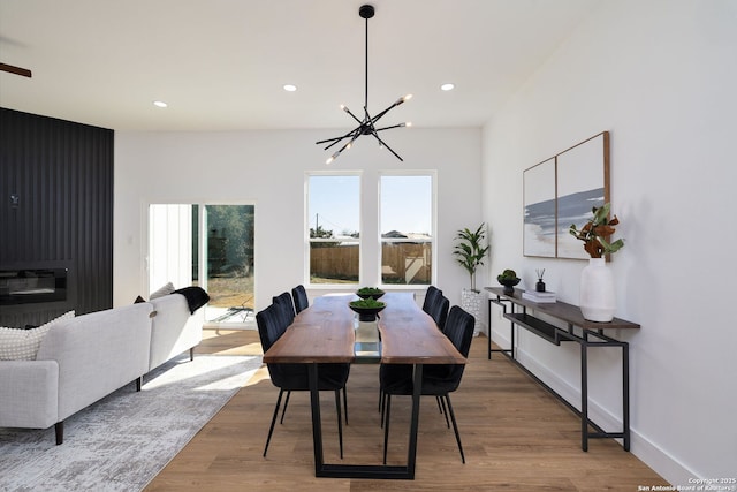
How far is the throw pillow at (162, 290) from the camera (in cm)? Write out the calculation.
Opposite edges: (149, 299), (173, 283)
Real span ≈ 31.4 cm
Span in the image = √((173 − 149)² + (299 − 283)²) = 29 px
Focal length ≈ 320 px
Depth = focal length × real span / span in the image = 320 × 31.4 / 29 = 346.5 cm
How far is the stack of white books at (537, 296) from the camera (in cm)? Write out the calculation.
Opposite edges: (521, 296), (556, 297)
Real span ≈ 29.5 cm
Span in the image = √((556 − 521)² + (297 − 296)²) = 35 px
Depth = focal length × real span / span in the image = 320 × 29.5 / 35 = 269.7 cm
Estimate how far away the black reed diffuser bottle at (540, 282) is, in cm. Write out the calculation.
Opposite edges: (539, 269), (540, 292)
Real span ≈ 20.7 cm
Span in the image = √((540 − 539)² + (292 − 269)²) = 23 px
Depth = focal length × real span / span in the image = 320 × 20.7 / 23 = 288.0 cm
